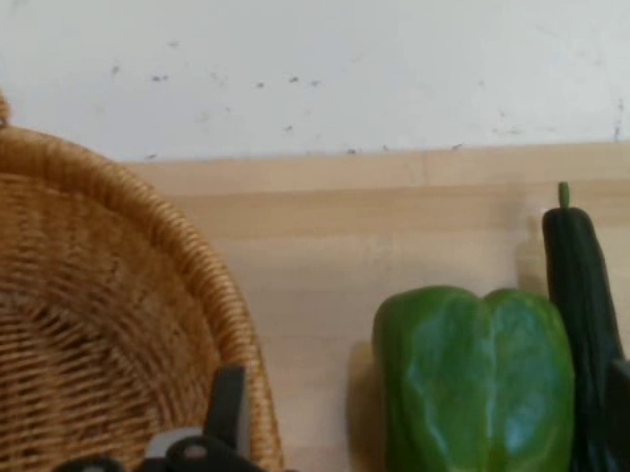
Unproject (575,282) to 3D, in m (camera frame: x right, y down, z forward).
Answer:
(0.103, 0.018, 0.325)

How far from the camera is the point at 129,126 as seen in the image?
0.400m

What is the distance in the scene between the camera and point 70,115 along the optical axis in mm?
404

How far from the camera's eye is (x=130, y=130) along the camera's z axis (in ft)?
1.309

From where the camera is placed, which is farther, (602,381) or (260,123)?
(260,123)

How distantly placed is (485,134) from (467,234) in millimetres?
56

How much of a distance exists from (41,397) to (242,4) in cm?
23.3

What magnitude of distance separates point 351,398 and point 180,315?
0.267 ft

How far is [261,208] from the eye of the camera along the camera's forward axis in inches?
14.86

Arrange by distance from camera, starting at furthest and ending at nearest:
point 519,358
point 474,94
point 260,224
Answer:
1. point 474,94
2. point 260,224
3. point 519,358

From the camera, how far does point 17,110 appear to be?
40.5 centimetres

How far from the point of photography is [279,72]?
16.28 inches

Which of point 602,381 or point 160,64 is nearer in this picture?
point 602,381

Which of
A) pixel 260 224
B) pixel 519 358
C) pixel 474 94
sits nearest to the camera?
pixel 519 358

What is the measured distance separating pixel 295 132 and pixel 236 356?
6.36 inches

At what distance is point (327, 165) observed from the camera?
0.388 meters

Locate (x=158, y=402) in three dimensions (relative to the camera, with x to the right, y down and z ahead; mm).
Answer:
(-64, 68, 323)

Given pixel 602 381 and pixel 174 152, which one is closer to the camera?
pixel 602 381

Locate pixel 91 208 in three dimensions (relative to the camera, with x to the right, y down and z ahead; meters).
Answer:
(-0.090, -0.011, 0.318)

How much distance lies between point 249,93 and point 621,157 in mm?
181

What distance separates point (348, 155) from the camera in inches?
15.38

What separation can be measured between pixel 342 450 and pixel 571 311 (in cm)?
10.6

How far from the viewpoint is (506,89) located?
0.406 meters
